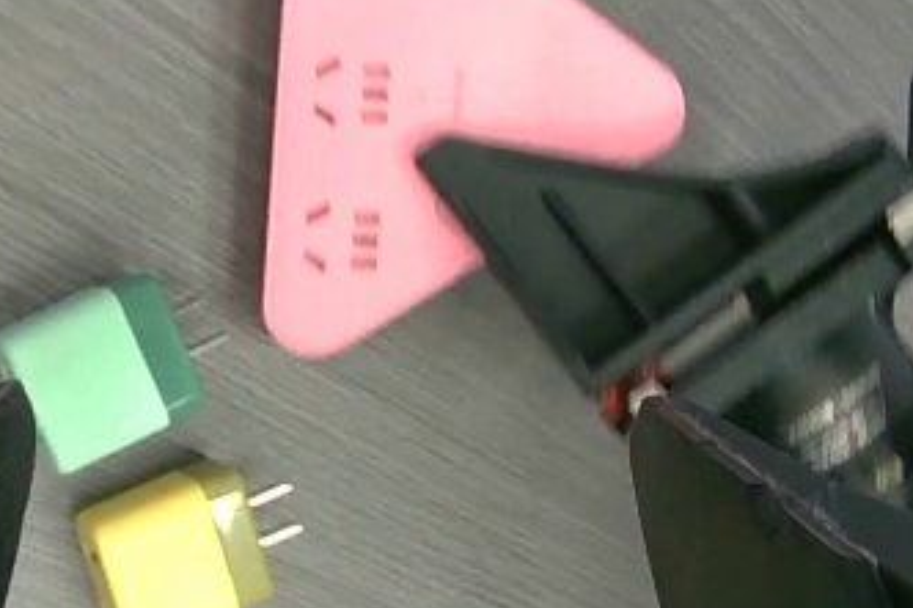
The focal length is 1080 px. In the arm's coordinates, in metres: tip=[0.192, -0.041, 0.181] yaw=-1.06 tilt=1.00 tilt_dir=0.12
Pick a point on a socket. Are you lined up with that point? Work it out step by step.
Socket: pixel (424, 31)
Where the gripper would land, going straight down: (53, 366)
Gap right in the picture ≈ 0.094 m
Gap up in the picture ≈ 0.093 m
Picture right, in the arm's axes = (cos(yaw), sin(yaw)) = (cos(-1.06), sin(-1.06)) = (0.489, -0.872)
Picture up, in the arm's axes = (-sin(yaw), cos(yaw)) = (0.872, 0.489)
Move = gap right × picture right + gap up × picture up = 0.094 × (0.489, -0.872) + 0.093 × (0.872, 0.489) = (0.127, -0.036) m
Goal = tip + move = (0.192, -0.041) + (0.127, -0.036) = (0.319, -0.077) m
Distance to move = √(0.127² + (-0.036)²) = 0.132 m
Lined up (within 0.02 m)? 0.132 ≥ 0.02, so no
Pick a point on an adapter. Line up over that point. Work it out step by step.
Adapter: pixel (100, 361)
Where the gripper would land, going straight down: (53, 366)
Gap right in the picture ≈ 0.011 m
Gap up in the picture ≈ 0.002 m
Picture right, in the arm's axes = (cos(yaw), sin(yaw)) = (cos(-1.06), sin(-1.06)) = (0.489, -0.872)
Picture up, in the arm's axes = (-sin(yaw), cos(yaw)) = (0.872, 0.489)
Move = gap right × picture right + gap up × picture up = 0.011 × (0.489, -0.872) + 0.002 × (0.872, 0.489) = (0.007, -0.009) m
Goal = tip + move = (0.192, -0.041) + (0.007, -0.009) = (0.199, -0.050) m
Distance to move = √(0.007² + (-0.009)²) = 0.011 m
Lined up before moving (within 0.02 m)? 0.011 < 0.02, so yes
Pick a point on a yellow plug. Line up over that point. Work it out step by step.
Yellow plug: pixel (174, 548)
Where the gripper would land, going straight down: (53, 366)
Gap right in the picture ≈ 0.033 m
Gap up in the picture ≈ -0.050 m
Picture right, in the arm's axes = (cos(yaw), sin(yaw)) = (cos(-1.06), sin(-1.06)) = (0.489, -0.872)
Picture up, in the arm's axes = (-sin(yaw), cos(yaw)) = (0.872, 0.489)
Move = gap right × picture right + gap up × picture up = 0.033 × (0.489, -0.872) + (-0.050) × (0.872, 0.489) = (-0.027, -0.053) m
Goal = tip + move = (0.192, -0.041) + (-0.027, -0.053) = (0.165, -0.094) m
Distance to move = √((-0.027)² + (-0.053)²) = 0.059 m
Lined up before moving (within 0.02 m)? 0.059 ≥ 0.02, so no
